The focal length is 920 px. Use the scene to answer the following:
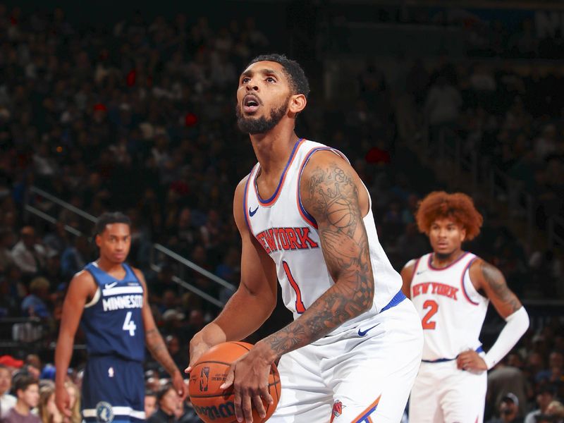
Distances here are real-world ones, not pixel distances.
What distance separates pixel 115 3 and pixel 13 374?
34.0 ft

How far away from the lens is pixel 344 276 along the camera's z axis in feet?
10.9

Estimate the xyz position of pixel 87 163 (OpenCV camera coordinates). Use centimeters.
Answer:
(-267, -66, 1260)

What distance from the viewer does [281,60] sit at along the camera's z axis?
148 inches

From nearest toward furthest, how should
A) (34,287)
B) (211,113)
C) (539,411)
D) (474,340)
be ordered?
(474,340) < (539,411) < (34,287) < (211,113)

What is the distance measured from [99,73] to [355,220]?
11473 mm

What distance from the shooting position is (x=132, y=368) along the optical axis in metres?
6.32

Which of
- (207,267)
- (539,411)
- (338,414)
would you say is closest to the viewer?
(338,414)

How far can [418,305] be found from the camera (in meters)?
6.04

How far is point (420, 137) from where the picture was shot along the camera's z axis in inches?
640

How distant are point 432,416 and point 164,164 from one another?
7820 mm

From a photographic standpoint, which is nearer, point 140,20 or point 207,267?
point 207,267

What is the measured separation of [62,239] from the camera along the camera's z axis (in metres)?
11.2

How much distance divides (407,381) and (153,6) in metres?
14.3

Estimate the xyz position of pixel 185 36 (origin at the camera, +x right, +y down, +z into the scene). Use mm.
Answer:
(-1670, -3019, 15773)

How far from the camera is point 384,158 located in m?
14.3

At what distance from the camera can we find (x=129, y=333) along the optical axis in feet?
20.7

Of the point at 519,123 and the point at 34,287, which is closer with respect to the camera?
the point at 34,287

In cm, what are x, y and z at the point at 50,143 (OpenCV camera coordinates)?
(-321, -94, 1270)

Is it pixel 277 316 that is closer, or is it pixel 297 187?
pixel 297 187

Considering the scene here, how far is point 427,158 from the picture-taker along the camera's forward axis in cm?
1584

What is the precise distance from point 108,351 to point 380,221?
7132mm

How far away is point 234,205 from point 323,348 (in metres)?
0.80
